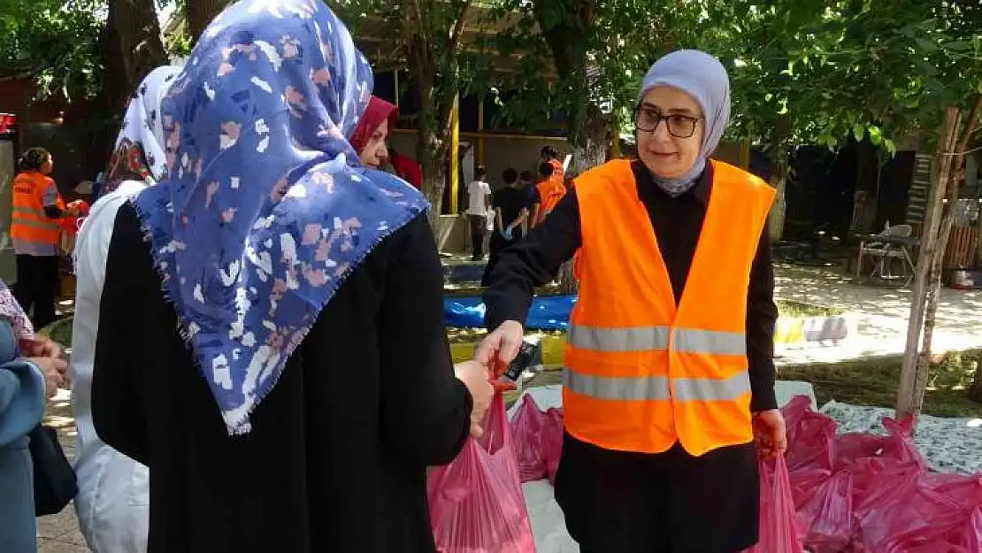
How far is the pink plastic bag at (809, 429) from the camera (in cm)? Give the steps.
Endpoints: (804, 395), (804, 468)
Physical size ≈ 28.3 cm
Size in pixels = 468 - 395 = 73 px
Focal length ≈ 870 px
Depth = focal length * physical size / size in pixels = 870 * 28.3 / 73 = 337.3 cm
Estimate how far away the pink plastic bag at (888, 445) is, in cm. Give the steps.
Endpoints: (836, 452), (925, 460)
Physical size ≈ 34.5 cm
Size in pixels = sqrt((925 - 836)^2 + (460 - 452)^2) = 89 px
Depth = focal length * physical size / size in pixels = 870 * 34.5 / 89 = 337.2 cm
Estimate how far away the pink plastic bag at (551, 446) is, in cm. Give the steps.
Endpoints: (553, 407), (553, 483)
Physical size ≈ 32.0 cm
Size in pixels = 483 - 407 = 76 px
Depth = focal length * physical size / size in pixels = 870 * 32.0 / 76 = 366.3 cm
